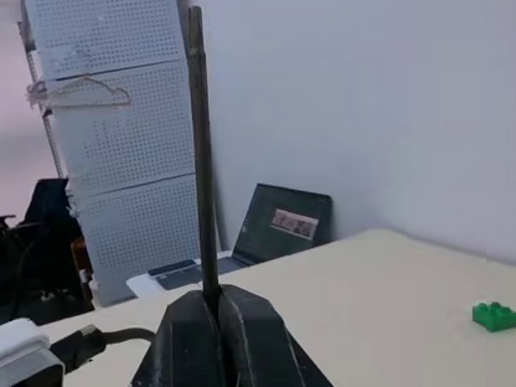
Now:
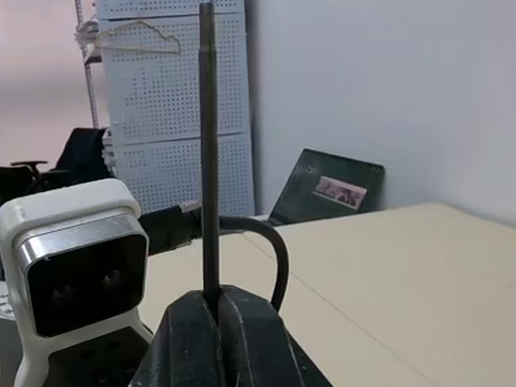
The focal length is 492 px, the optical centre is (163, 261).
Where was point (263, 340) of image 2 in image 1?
on the gripper
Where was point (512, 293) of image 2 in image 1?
[450, 320]
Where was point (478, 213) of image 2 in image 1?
[420, 236]
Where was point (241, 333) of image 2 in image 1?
on the gripper
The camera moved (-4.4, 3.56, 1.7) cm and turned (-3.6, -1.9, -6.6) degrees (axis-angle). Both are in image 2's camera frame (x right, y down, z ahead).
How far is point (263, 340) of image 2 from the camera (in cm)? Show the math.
Match in image 1: it moves with the camera, so can't triangulate
Depth by eye ≈ 7.3 cm
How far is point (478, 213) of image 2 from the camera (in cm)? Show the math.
Match in image 1: (420, 236)
Lens distortion: small
Without the rotation = (420, 236) rotated by (3.6, 1.9, 6.6) degrees = (445, 236)
Disparity in x = 445 − 478 = -33 px
Pixels from centre = 445 − 163 = 282 px
Depth = (focal length × move right − pixels from centre × move ahead) / disparity = (492 × (-4.4) − 282 × 1.7) / (-33) = (-2164.8 − 479.4) / (-33) = -2644.2 / (-33) = 80.1 cm
